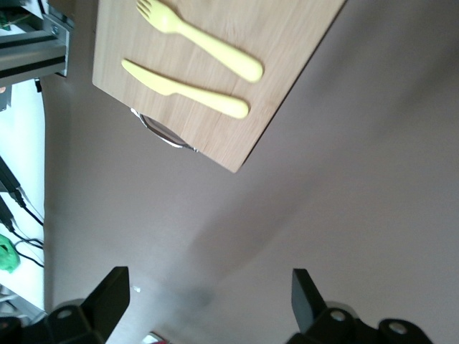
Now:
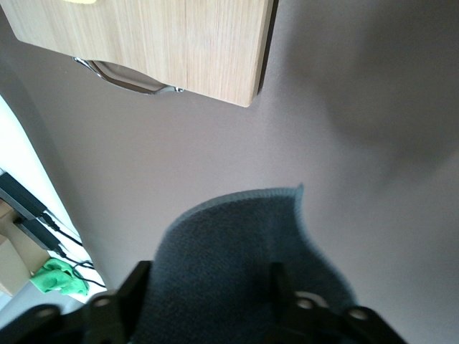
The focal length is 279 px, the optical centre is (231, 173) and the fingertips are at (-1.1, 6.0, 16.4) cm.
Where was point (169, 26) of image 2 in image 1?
[205, 122]
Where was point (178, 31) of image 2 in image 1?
[209, 126]
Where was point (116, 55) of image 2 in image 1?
[164, 120]
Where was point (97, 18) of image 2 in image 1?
[161, 100]
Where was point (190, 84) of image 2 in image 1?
[205, 150]
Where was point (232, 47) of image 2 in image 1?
[236, 144]
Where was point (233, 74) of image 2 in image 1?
[232, 155]
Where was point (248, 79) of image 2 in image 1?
[240, 160]
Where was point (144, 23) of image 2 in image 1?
[191, 114]
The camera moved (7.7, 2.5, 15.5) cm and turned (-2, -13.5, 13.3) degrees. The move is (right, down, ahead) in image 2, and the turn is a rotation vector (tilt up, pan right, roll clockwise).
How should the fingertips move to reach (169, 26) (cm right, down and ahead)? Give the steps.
Same point in image 1: (205, 122)
Lens distortion: small
With the camera's turn undone = (205, 122) rotated by (2, 13.5, -13.3) degrees = (258, 112)
Disparity in x = 258 − 169 = 89 px
Pixels from centre = 258 − 231 = 27 px
Depth = (focal length × move right − pixels from centre × move ahead) ÷ disparity = (279 × 7.7 − 27 × 15.5) ÷ 89 = (2148.3 − 418.5) ÷ 89 = 1729.8 ÷ 89 = 19.4 cm
Right of the camera = (x − centre x) × depth ÷ focal length = (169 − 231) × 19.4 ÷ 279 = -4.3 cm
Down from the camera = (y − centre y) × depth ÷ focal length = (26 − 173) × 19.4 ÷ 279 = -10.2 cm
From the fingertips = (right, down, depth) − fingertips = (-4.3, -10.2, 19.4) − (-1.1, 6.0, 16.4) = (-3.2, -16.2, 3.0) cm
Between the fingers? no
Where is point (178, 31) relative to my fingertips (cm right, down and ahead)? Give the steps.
Same point in image 1: (209, 126)
Lens distortion: small
With the camera's turn undone = (209, 126) rotated by (2, 13.5, -13.3) degrees = (263, 114)
Disparity in x = 263 − 178 = 85 px
Pixels from centre = 263 − 231 = 32 px
Depth = (focal length × move right − pixels from centre × move ahead) ÷ disparity = (279 × 7.7 − 32 × 15.5) ÷ 85 = (2148.3 − 496) ÷ 85 = 1652.3 ÷ 85 = 19.4 cm
Right of the camera = (x − centre x) × depth ÷ focal length = (178 − 231) × 19.4 ÷ 279 = -3.7 cm
Down from the camera = (y − centre y) × depth ÷ focal length = (31 − 173) × 19.4 ÷ 279 = -9.9 cm
From the fingertips = (right, down, depth) − fingertips = (-3.7, -9.9, 19.4) − (-1.1, 6.0, 16.4) = (-2.6, -15.9, 3.0) cm
Between the fingers? no
